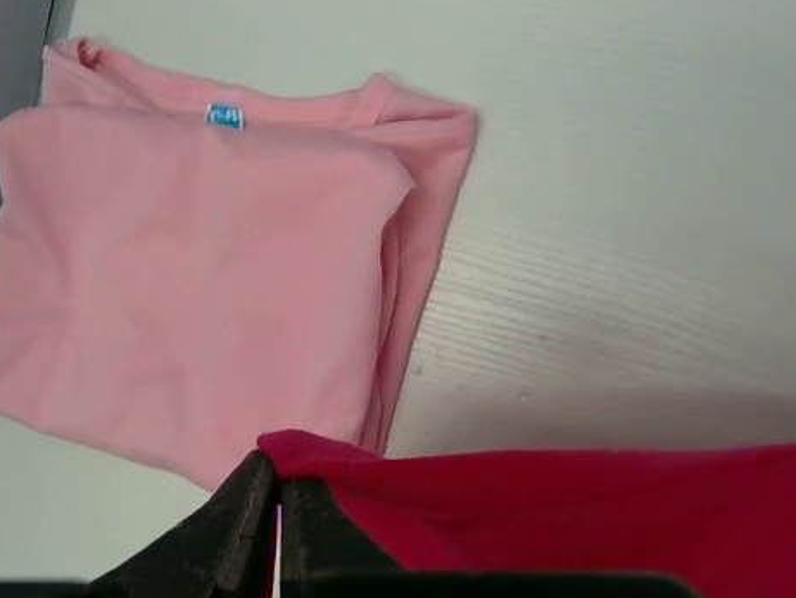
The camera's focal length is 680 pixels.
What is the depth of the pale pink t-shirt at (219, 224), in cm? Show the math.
True size ≈ 20.9 cm
Edge pixels: (190, 477), (236, 87)
Size in the image = √((236 - 190)² + (477 - 87)²) = 393 px
Distance = focal length × true size / size in the image = 680 × 20.9 / 393 = 36.2 cm
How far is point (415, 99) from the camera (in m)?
0.321
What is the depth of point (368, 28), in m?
0.338
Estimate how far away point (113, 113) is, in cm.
36.5
